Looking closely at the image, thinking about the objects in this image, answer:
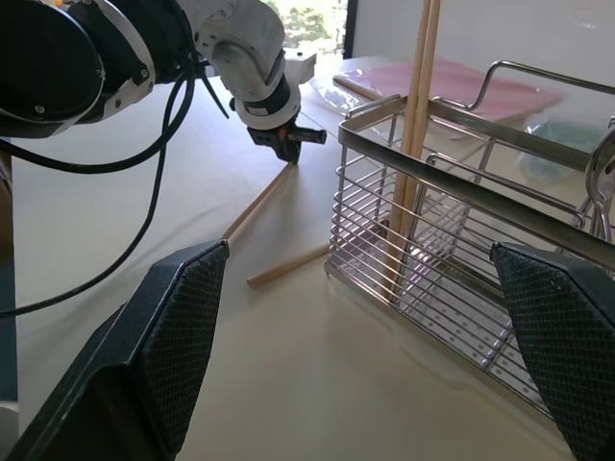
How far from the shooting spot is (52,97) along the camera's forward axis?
0.189 meters

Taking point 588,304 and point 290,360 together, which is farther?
point 290,360

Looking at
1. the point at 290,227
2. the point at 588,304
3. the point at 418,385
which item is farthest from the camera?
the point at 290,227

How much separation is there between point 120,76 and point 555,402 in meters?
0.261

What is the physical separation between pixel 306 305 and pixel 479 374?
0.432 ft

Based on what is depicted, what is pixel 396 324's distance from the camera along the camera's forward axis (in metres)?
0.291

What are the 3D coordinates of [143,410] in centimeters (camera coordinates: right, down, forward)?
(-2.5, 2.8, 6.0)

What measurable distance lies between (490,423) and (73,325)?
0.294 m

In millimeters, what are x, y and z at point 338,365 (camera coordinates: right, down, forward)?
(25, 93, 262)

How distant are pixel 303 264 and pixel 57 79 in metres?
0.224

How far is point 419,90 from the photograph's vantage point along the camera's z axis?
272 millimetres

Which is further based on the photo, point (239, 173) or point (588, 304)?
point (239, 173)

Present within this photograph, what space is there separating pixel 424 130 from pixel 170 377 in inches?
10.45

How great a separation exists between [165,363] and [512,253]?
0.268ft

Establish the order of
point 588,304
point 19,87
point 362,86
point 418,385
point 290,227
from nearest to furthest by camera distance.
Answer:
point 588,304, point 19,87, point 418,385, point 290,227, point 362,86

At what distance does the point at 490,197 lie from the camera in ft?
0.582

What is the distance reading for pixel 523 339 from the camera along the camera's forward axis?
0.285ft

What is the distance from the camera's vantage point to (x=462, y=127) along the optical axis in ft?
0.849

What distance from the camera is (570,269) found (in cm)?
7.4

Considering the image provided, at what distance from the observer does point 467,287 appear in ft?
0.959

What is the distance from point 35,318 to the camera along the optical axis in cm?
28.3

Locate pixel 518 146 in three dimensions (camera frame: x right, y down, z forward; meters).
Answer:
(0.133, -0.052, 0.232)

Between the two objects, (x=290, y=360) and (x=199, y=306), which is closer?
(x=199, y=306)
